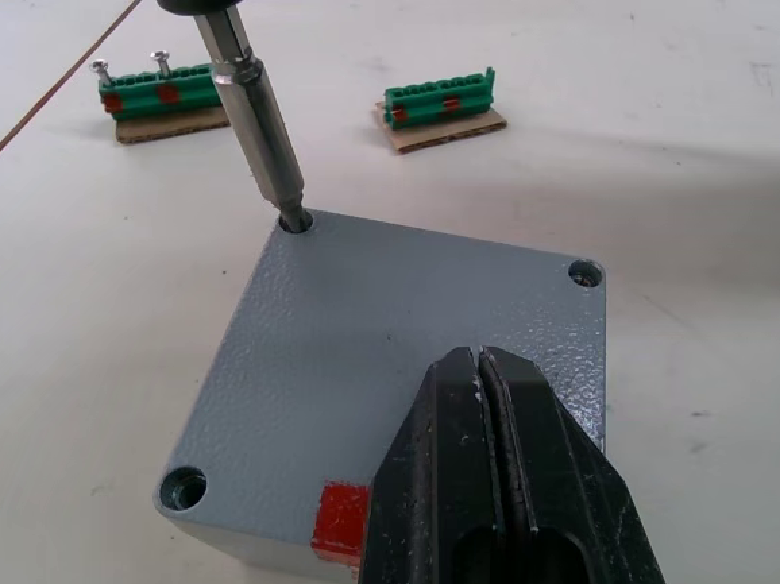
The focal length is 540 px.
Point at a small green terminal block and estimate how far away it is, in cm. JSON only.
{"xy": [432, 101], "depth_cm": 21.9}
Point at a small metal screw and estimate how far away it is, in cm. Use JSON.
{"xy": [162, 54], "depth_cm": 19.7}
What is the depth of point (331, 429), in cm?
9.7
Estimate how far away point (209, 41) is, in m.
0.089
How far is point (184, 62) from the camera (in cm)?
23.9
